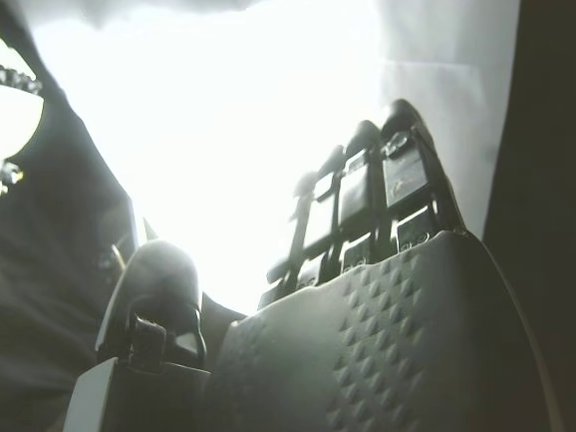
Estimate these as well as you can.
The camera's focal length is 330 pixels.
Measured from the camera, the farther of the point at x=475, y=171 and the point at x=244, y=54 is the point at x=244, y=54.
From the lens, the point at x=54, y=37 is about 47.5 cm away.
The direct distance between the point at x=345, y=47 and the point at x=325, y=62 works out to 2.7 cm.
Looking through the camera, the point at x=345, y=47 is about 30.4 cm away.
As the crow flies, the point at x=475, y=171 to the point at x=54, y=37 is 56.9 cm.
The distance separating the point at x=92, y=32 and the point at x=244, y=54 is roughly 23.3 cm.
